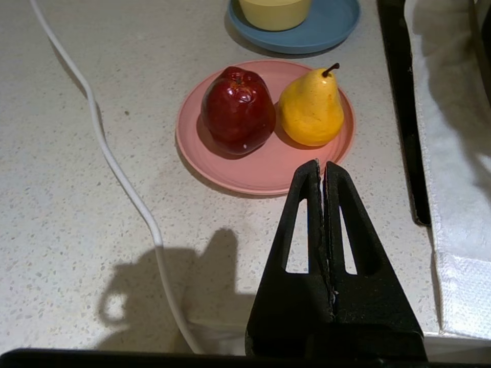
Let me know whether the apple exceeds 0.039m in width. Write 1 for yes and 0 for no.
1

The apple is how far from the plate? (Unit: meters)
0.076m

